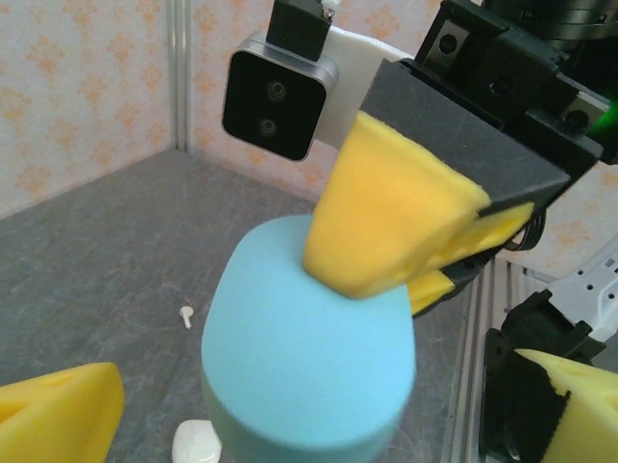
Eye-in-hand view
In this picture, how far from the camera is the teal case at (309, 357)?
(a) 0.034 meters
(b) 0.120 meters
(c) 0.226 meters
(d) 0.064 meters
(d) 0.064 meters
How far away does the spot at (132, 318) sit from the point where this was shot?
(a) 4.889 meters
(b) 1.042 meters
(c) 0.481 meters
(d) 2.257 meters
(c) 0.481 meters
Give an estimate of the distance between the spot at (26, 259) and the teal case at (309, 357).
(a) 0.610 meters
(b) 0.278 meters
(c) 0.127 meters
(a) 0.610 meters
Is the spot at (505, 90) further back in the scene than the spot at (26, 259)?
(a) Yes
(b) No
(b) No
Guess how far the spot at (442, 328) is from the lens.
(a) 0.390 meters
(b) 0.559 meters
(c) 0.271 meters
(b) 0.559 meters
